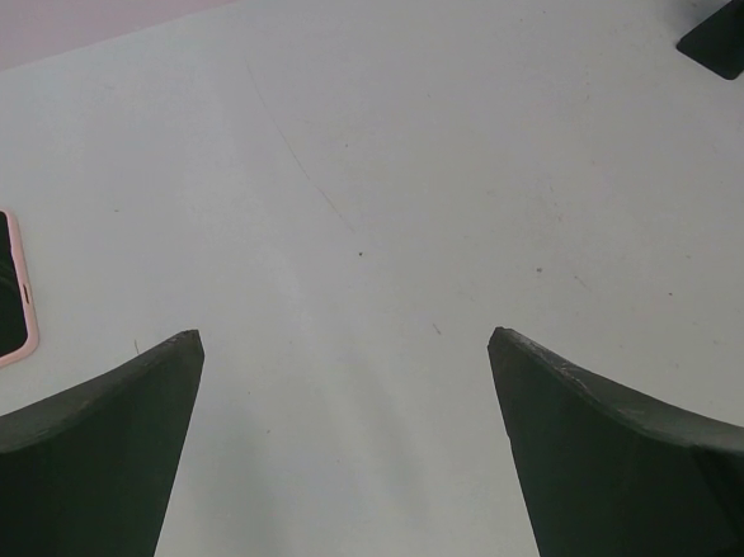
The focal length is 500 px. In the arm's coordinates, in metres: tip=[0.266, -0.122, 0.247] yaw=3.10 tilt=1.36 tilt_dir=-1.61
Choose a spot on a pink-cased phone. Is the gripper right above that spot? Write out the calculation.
Pink-cased phone: at (15, 248)
Going straight down, the gripper lands at: (361, 452)
Gap right in the picture ≈ -0.296 m
Gap up in the picture ≈ 0.169 m
Picture right, in the arm's axes = (cos(yaw), sin(yaw)) = (cos(3.10), sin(3.10)) = (-0.999, 0.042)
Picture up, in the arm's axes = (-sin(yaw), cos(yaw)) = (-0.042, -0.999)
Move = gap right · picture right + gap up · picture up = -0.296 · (-0.999, 0.042) + 0.169 · (-0.042, -0.999) = (0.289, -0.181) m
Target = tip + move = (0.266, -0.122) + (0.289, -0.181) = (0.555, -0.303) m
Length of the move = √(0.289² + (-0.181)²) = 0.341 m
Lined up (within 0.02 m)? 0.341 ≥ 0.02, so no
